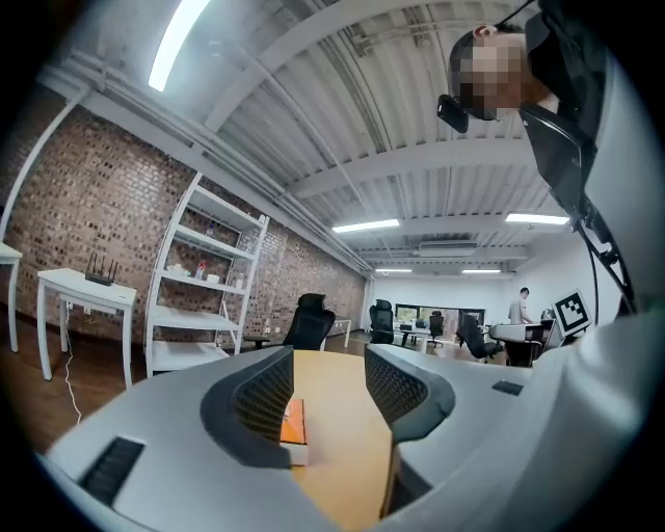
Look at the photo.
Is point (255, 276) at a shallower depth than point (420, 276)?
yes

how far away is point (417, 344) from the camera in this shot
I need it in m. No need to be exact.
The depth is 4.4 m.

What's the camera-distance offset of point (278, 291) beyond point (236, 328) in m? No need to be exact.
1.3 m.

